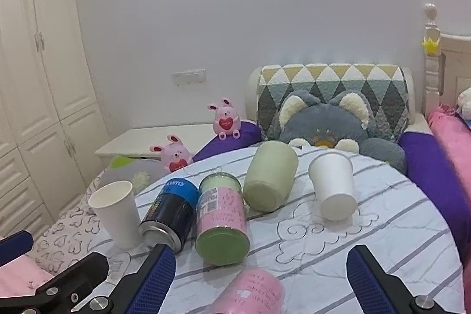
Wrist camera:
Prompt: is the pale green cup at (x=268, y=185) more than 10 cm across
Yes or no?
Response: No.

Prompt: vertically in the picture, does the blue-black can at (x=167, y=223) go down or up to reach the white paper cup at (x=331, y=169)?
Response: up

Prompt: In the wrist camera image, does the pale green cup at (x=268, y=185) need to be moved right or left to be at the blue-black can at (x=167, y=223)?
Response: left

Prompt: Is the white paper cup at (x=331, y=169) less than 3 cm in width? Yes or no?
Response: No.

